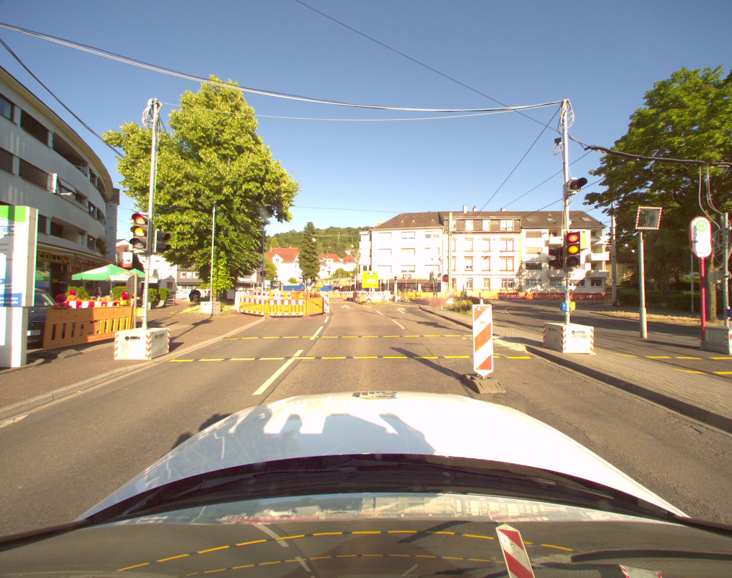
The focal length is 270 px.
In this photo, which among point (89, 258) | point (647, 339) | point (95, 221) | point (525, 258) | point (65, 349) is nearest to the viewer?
point (65, 349)

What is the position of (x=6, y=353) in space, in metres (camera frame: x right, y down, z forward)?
(-6.98, 1.25, 5.23)

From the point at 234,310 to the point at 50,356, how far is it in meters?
10.7

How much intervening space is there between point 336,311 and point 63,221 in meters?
19.0

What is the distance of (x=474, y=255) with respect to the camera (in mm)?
47153

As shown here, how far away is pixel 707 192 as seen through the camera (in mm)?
13649

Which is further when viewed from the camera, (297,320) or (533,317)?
(533,317)

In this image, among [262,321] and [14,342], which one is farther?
[262,321]

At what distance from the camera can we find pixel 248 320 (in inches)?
542

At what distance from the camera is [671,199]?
14.3m

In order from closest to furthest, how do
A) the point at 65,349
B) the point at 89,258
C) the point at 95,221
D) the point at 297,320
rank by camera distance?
1. the point at 65,349
2. the point at 297,320
3. the point at 89,258
4. the point at 95,221

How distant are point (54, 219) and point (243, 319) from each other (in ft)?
50.9

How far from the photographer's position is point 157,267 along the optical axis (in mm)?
62558

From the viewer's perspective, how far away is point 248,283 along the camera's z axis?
6164 centimetres

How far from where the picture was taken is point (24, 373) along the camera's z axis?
4842mm

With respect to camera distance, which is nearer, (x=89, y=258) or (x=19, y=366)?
(x=19, y=366)

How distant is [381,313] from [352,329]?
767 cm

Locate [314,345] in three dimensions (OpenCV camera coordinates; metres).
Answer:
(-1.53, 1.57, 7.43)

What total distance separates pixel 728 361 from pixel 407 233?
44.3m

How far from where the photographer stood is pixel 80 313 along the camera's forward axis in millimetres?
6881

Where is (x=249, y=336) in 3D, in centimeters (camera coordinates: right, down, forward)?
(-417, 166, 941)

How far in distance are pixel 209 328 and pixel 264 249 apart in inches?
725

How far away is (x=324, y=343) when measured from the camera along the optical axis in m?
7.71
